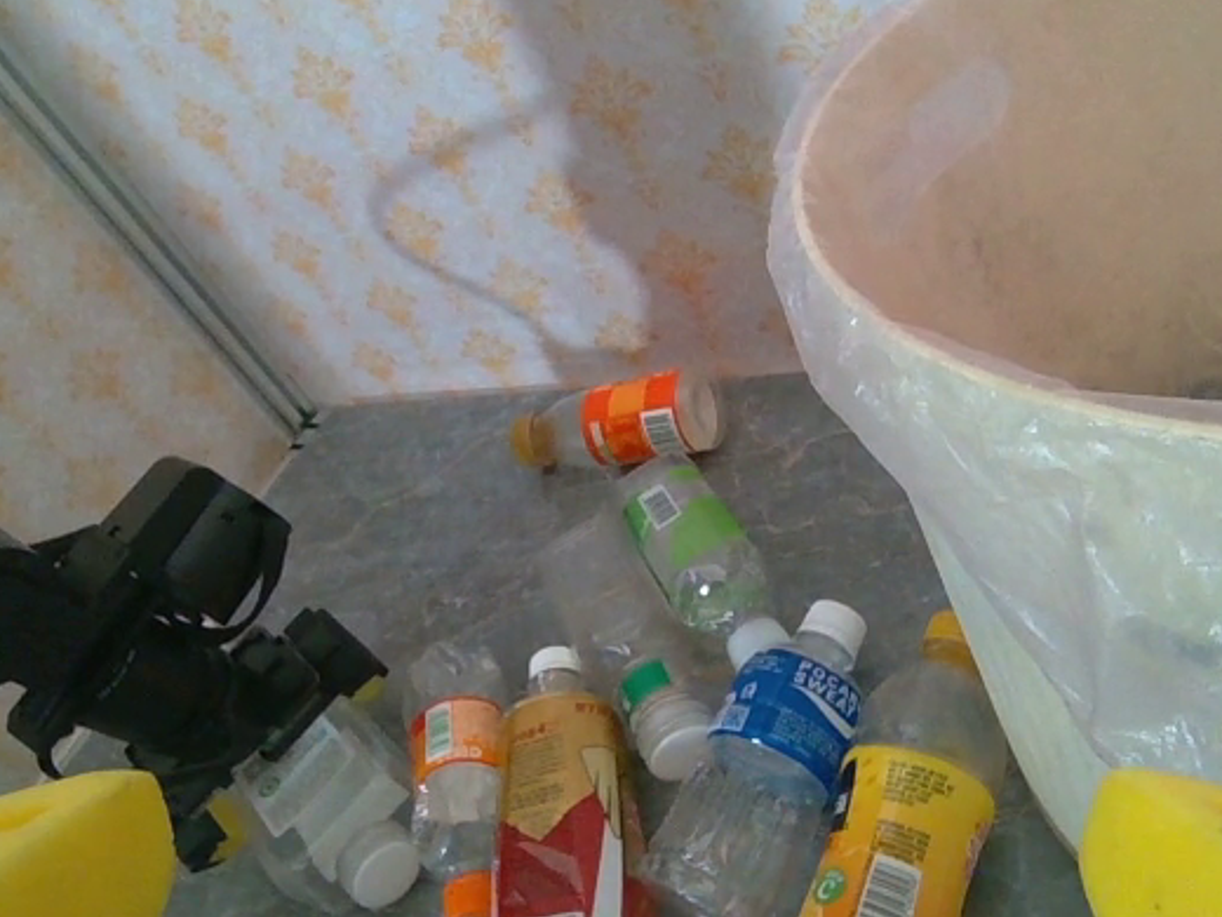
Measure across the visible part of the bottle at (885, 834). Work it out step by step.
True span ~ 5.5 cm
Edge pixels: (834, 817), (974, 864)
Apparent span = sqrt((974 - 834)**2 + (864 - 817)**2) = 148 px
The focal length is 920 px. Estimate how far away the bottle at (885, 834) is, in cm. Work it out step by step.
Distance = focal length * true span / apparent span = 920 * 5.5 / 148 = 34.2 cm
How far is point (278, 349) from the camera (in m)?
0.92
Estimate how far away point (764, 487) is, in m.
0.60
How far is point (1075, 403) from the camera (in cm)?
16.2
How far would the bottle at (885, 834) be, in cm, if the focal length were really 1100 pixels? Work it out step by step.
Distance = focal length * true span / apparent span = 1100 * 5.5 / 148 = 40.9 cm
